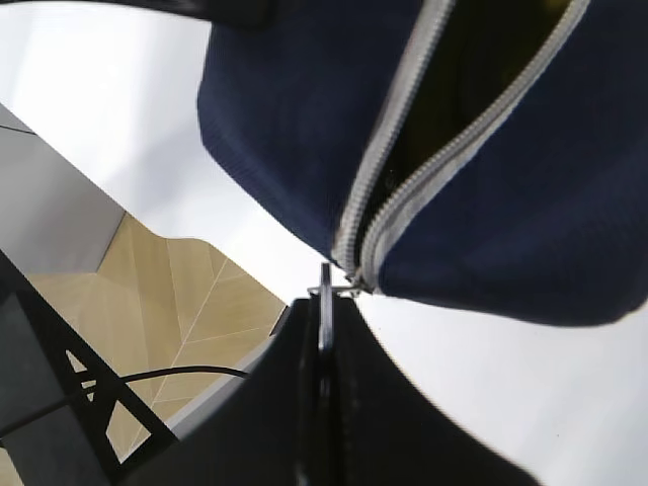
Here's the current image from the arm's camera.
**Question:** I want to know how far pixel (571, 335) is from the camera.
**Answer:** 28.0 centimetres

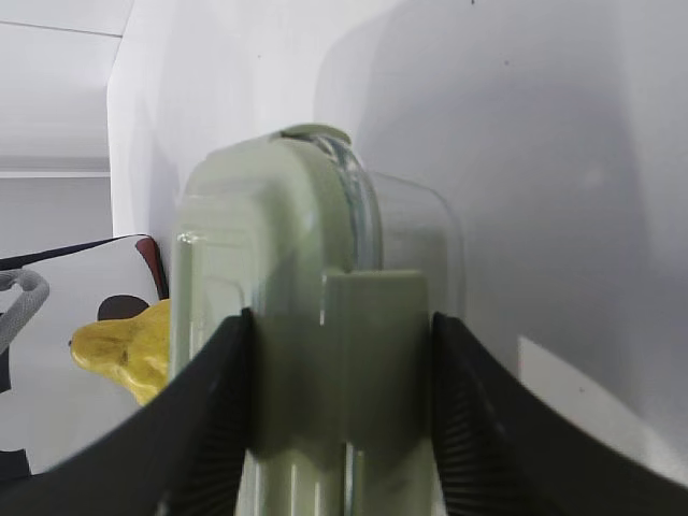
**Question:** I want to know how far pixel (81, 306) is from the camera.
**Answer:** 42.7 centimetres

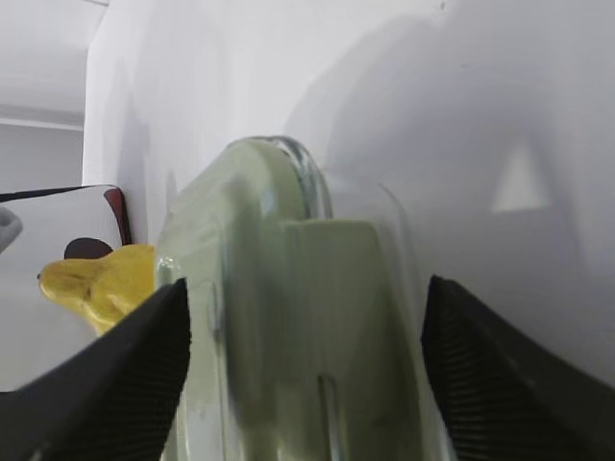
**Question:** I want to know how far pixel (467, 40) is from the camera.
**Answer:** 13.5 centimetres

